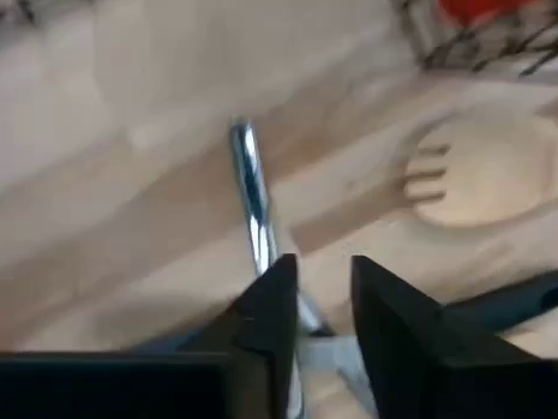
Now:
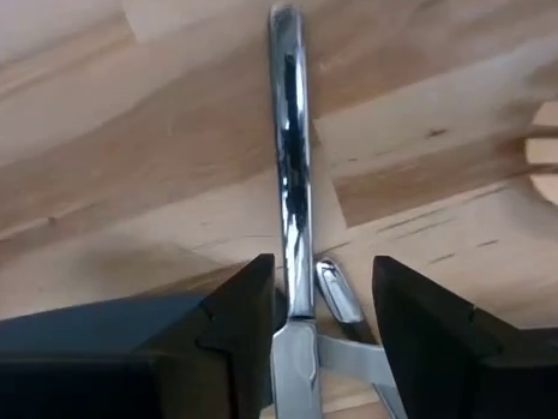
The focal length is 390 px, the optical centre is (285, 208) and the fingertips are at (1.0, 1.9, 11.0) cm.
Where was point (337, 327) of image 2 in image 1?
[308, 334]
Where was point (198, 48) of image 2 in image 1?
[180, 151]
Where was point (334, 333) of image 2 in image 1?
[304, 338]
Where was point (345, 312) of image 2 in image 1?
[310, 320]
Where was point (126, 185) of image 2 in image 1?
[135, 253]
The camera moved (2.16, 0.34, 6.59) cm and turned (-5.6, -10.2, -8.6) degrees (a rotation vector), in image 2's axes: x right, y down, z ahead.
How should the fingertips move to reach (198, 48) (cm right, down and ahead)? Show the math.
Match in image 1: (180, 151)
Lens distortion: small
With the camera's turn undone = (180, 151) rotated by (5.6, 10.2, 8.6) degrees = (263, 104)
Parallax in x = 263 - 198 = 65 px
Pixels from centre = 263 - 285 = -22 px
Depth = (focal length * move right - pixels from centre * move ahead) / parallax = (390 * 2.16 - (-22) * 6.59) / 65 = (842.4 - (-144.98)) / 65 = 987.38 / 65 = 15.2 cm
Right of the camera = (x - centre x) * depth / focal length = (198 - 285) * 15.2 / 390 = -3.4 cm
Down from the camera = (y - centre y) * depth / focal length = (48 - 208) * 15.2 / 390 = -6.2 cm
Offset = (right, down, depth) - fingertips = (-3.4, -6.2, 15.2) - (1.0, 1.9, 11.0) = (-4.4, -8.1, 4.2) cm
Is that point where the fingertips would close? no
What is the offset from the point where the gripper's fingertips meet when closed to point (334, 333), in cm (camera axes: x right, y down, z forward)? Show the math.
Match in image 1: (304, 338)
Lens distortion: small
With the camera's turn undone = (304, 338) rotated by (5.6, 10.2, 8.6) degrees = (356, 306)
Parallax in y = 306 - 333 = -27 px
Pixels from centre = 306 - 208 = 98 px
Depth = (focal length * move down - pixels from centre * move ahead) / parallax = (390 * 0.34 - 98 * 6.59) / (-27) = (132.6 - 645.82) / (-27) = -513.22 / (-27) = 19.0 cm
Right of the camera = (x - centre x) * depth / focal length = (334 - 285) * 19.0 / 390 = 2.4 cm
Down from the camera = (y - centre y) * depth / focal length = (333 - 208) * 19.0 / 390 = 6.1 cm
Offset = (right, down, depth) - fingertips = (2.4, 6.1, 19.0) - (1.0, 1.9, 11.0) = (1.4, 4.2, 8.0) cm
Is that point where the fingertips would close? no
